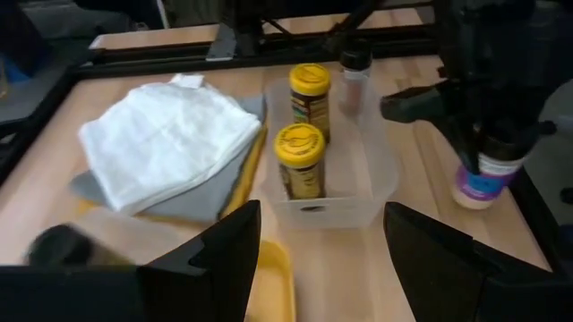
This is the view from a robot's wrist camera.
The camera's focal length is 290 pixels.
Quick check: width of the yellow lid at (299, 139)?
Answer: 2 in
